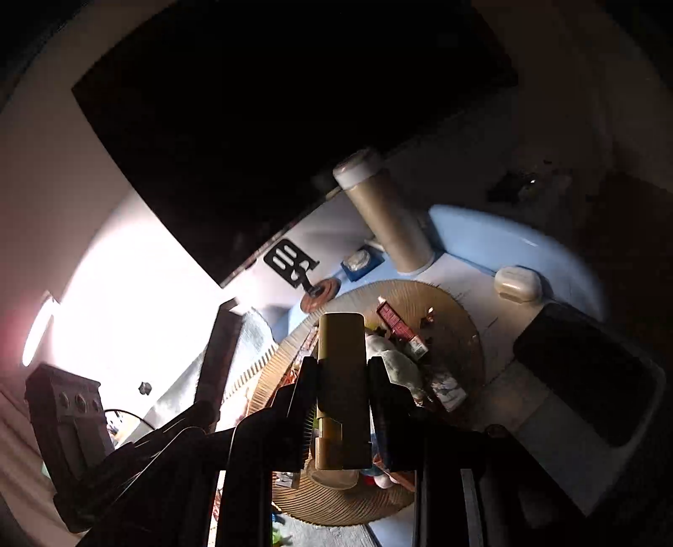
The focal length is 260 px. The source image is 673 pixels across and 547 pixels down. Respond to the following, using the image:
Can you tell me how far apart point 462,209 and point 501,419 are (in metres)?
0.259

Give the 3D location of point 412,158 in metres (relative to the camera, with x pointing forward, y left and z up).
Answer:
(0.523, -0.169, 0.324)

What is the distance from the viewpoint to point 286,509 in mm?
167

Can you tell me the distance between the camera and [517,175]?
0.589 m

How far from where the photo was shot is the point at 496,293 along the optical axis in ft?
0.921

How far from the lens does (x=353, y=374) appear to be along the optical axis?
110 mm

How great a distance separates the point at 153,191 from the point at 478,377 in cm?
46.8

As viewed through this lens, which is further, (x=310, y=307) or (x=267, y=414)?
(x=310, y=307)

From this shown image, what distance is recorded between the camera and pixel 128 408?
19.62 inches

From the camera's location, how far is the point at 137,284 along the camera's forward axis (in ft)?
1.418

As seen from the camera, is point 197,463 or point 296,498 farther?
point 296,498

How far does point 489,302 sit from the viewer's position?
0.280 m

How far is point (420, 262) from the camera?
39.3 cm

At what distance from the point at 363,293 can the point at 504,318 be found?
177 millimetres

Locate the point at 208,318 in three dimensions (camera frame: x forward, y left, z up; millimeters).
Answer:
(513, 284, -43)

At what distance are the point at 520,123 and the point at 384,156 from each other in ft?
2.141

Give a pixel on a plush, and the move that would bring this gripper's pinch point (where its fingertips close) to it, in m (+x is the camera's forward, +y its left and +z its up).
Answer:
(395, 361), offset (0.068, -0.043, -0.013)

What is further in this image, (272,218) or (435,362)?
(272,218)
